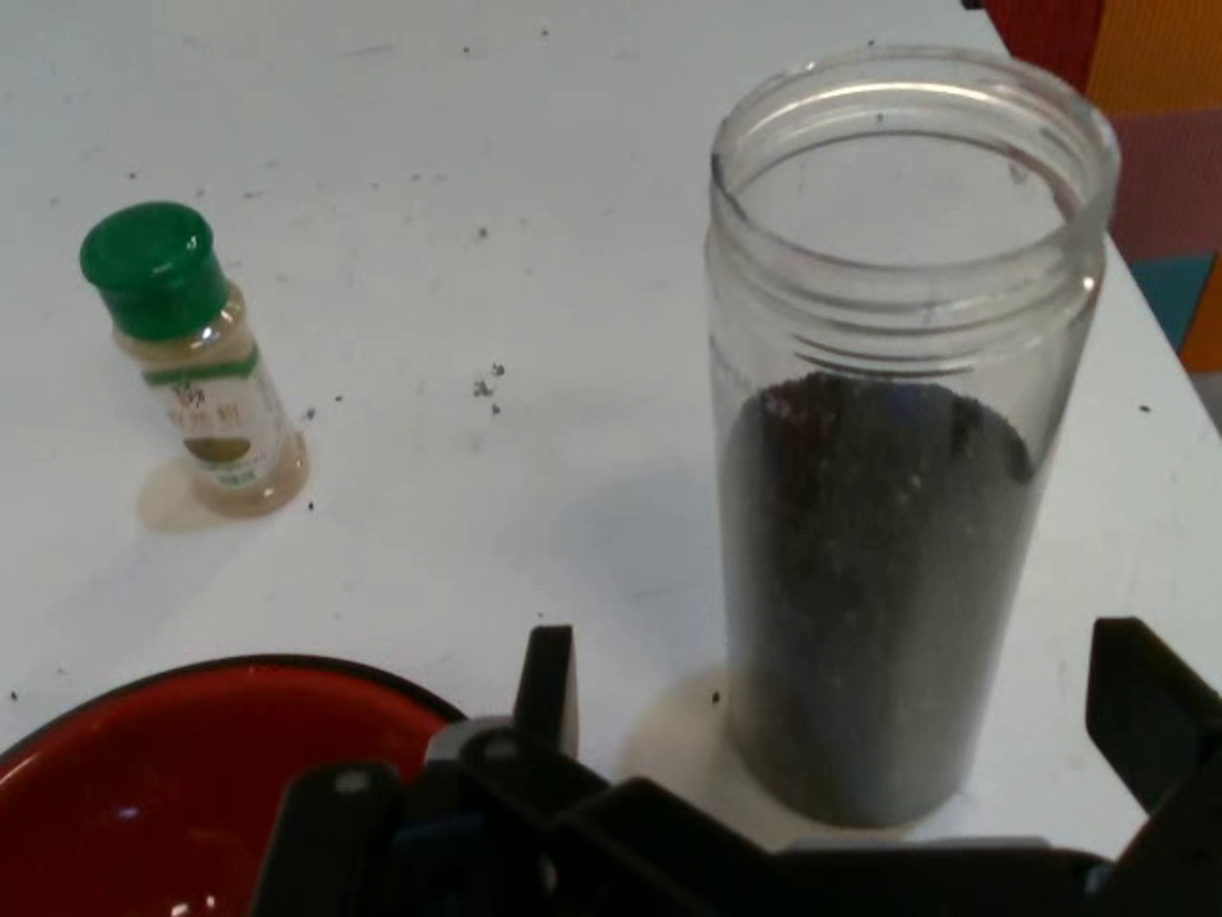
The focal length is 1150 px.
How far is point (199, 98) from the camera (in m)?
0.573
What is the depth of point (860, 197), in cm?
19.7
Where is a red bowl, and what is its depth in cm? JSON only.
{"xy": [138, 803], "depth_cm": 27.9}
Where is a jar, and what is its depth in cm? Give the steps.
Location: (909, 199)
Edge pixels: (715, 410), (1050, 459)
Size in the image = sqrt((1050 - 715)^2 + (459 - 410)^2) = 339 px
True size ≈ 6.2 cm
Distance from the camera = focal length * true size / size in the image = 1150 * 6.2 / 339 = 21.0 cm
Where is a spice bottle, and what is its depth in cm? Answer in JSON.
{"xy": [149, 258], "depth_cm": 31.8}
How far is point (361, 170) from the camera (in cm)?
51.7
